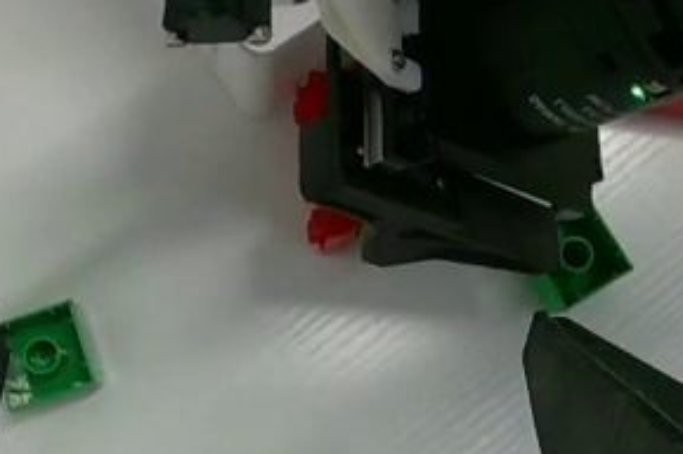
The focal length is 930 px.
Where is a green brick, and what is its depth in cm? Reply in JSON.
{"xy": [53, 367], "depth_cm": 32.4}
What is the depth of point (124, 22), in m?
0.373
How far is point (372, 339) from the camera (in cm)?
35.3
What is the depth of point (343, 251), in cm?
35.9
